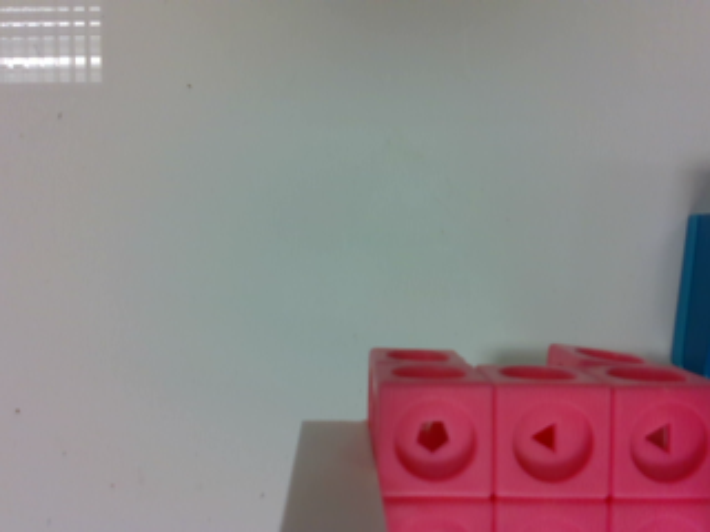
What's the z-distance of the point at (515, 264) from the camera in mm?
309mm
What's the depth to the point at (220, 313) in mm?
308mm
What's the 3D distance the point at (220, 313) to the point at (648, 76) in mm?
219mm
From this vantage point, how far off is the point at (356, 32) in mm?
303mm
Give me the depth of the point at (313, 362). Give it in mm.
310mm
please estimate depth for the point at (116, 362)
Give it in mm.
309mm
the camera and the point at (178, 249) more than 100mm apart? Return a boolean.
true
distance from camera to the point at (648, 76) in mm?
305mm
